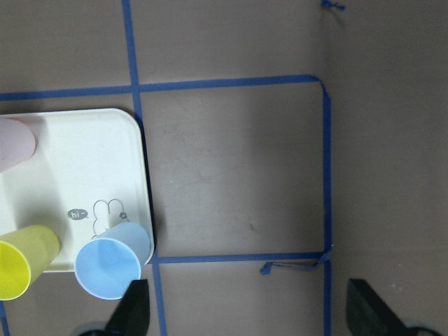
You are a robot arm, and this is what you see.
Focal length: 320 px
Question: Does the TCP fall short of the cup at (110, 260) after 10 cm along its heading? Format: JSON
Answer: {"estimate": true}

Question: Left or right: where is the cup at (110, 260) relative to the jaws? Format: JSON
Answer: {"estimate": "left"}

